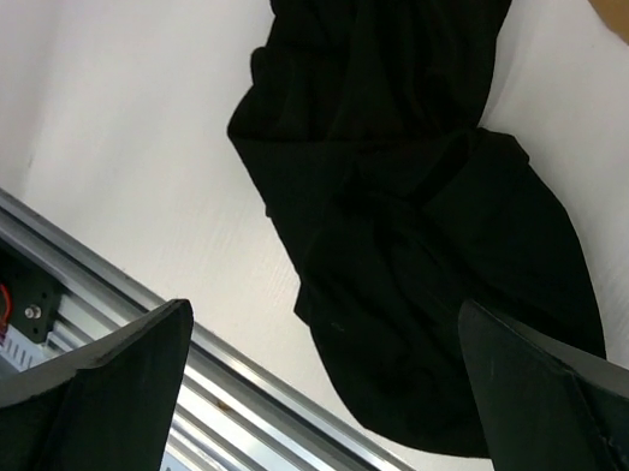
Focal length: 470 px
Q: From this vantage point, how far off is point (112, 161)? I need it in inches. Just the number.
A: 16.0
Q: If you measured from the camera, would point (88, 127) or the black garment seen at (421, 197) be closer? Don't guess: give 'N/A' if it isn't shown.
A: black garment seen at (421, 197)
